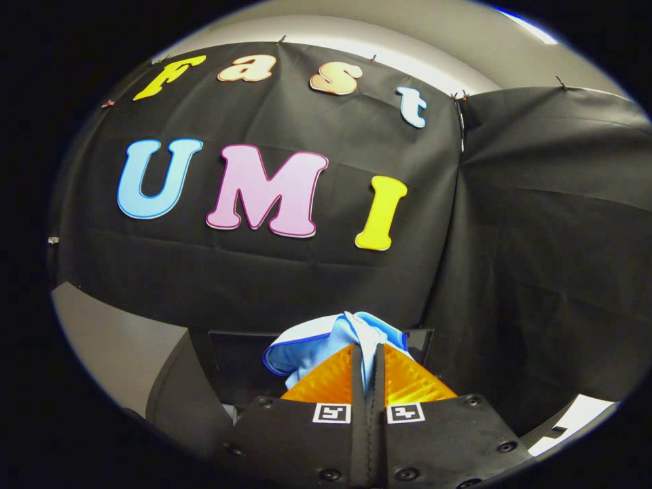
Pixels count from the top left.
[request] What is the distance between the camera and the surface at [490, 377]? Reply in plain English.
[reply] The z-distance from the camera to the surface at [490, 377] is 50.0 cm.
[request] distance from the surface at [183, 224] to the surface at [451, 255]? Reply in plain English.
[reply] The segment joining the surface at [183, 224] and the surface at [451, 255] has a length of 100.0 cm.
[request] Report the point-to-point distance between the surface at [490, 377] and the surface at [272, 241]. Reply in plain English.
[reply] A straight line from the surface at [490, 377] to the surface at [272, 241] would be 96.1 cm long.
[request] How far off is the surface at [183, 224] from whoever took this picture? Reply in plain English.
[reply] The surface at [183, 224] sits 59.3 cm from the camera.
[request] Distance of the surface at [333, 256] relative to the surface at [322, 287]? Reply in plain English.
[reply] The surface at [322, 287] and the surface at [333, 256] are 12.5 cm apart.
[request] How far does the surface at [333, 256] lie from the point of view of this shot? Reply in plain English.
[reply] From the viewpoint of this photo, the surface at [333, 256] is 73.6 cm away.
[request] i need the depth for the surface at [451, 255]
Reply in plain English.
[reply] Seen from the camera, the surface at [451, 255] lies at a depth of 81.4 cm.
